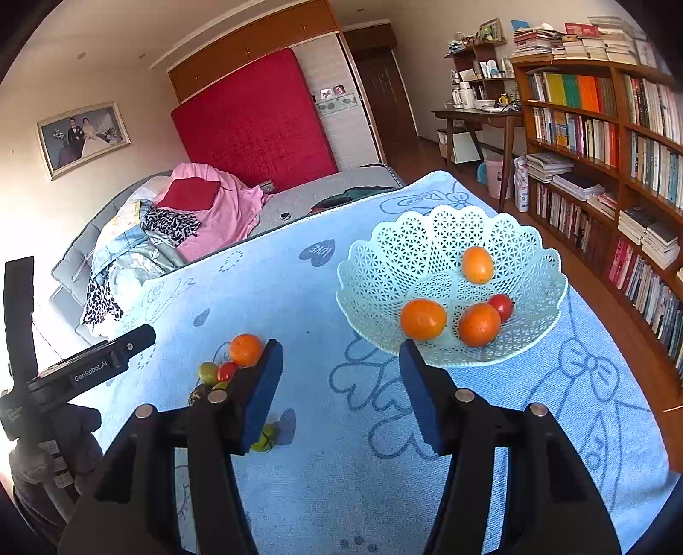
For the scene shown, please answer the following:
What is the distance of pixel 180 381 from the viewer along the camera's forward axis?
283mm

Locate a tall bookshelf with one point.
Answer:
[619, 150]

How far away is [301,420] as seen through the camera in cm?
20.8

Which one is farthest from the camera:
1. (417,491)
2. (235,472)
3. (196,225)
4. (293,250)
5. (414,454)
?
(196,225)

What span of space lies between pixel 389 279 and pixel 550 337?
18.2 cm

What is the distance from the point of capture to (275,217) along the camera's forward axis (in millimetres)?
1726

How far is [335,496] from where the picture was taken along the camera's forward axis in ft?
0.478

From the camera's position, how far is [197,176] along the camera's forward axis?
6.002 ft

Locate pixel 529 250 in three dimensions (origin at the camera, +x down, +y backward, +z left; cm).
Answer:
(-3.0, -21.7, -19.7)

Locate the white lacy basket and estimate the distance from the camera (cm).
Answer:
(427, 231), 30.1 cm

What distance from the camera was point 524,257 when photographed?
223 millimetres

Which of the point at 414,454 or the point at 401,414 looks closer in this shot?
the point at 414,454

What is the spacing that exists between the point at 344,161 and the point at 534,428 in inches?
134.75

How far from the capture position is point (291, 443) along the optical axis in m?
0.192

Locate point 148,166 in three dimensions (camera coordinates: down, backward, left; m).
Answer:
(-1.203, -2.054, 2.015)

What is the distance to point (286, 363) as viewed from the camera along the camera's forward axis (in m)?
0.265

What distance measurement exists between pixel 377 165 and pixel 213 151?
2.132m

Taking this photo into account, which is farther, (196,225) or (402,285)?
(196,225)

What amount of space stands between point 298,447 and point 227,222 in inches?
63.45
